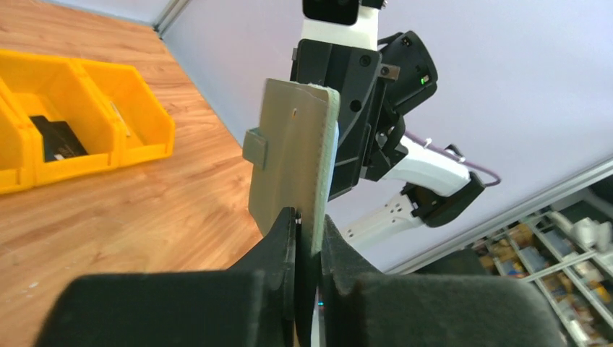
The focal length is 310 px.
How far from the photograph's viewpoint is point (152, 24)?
2.982ft

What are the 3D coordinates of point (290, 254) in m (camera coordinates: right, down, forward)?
(-0.006, 0.022, 0.090)

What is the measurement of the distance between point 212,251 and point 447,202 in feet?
1.428

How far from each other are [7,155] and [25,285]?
0.157m

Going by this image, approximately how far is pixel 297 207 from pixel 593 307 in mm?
5465

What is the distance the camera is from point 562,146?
737 millimetres

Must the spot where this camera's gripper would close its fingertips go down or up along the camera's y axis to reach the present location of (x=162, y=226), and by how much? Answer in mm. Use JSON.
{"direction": "down", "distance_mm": 68}

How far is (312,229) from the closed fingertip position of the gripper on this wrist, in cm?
4.0

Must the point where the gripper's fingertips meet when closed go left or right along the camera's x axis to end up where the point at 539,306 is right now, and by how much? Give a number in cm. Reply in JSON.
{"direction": "right", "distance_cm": 2.4}

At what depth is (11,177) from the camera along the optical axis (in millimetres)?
366

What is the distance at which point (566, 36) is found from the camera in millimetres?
675

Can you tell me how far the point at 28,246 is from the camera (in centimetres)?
37.5

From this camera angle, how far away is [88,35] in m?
0.657

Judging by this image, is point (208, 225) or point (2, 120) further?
point (208, 225)

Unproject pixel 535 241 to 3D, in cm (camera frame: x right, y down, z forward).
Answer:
(378.2, 108.8, 522.8)

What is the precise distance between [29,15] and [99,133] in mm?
305

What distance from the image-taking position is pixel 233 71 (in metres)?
0.925

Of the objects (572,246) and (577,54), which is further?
(572,246)

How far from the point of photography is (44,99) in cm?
49.3

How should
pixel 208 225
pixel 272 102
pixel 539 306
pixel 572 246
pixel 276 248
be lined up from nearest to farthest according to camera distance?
1. pixel 539 306
2. pixel 276 248
3. pixel 272 102
4. pixel 208 225
5. pixel 572 246

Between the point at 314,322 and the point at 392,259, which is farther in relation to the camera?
the point at 392,259

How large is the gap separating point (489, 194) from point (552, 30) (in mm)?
400

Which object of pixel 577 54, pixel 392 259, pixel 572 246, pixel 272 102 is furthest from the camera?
pixel 572 246

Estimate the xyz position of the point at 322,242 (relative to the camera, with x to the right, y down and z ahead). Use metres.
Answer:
(0.003, 0.022, 0.102)

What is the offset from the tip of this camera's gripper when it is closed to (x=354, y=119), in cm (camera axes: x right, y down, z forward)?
(2.8, -5.6, 5.4)

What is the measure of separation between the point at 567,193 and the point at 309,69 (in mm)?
839

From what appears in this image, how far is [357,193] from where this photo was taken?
0.929 metres
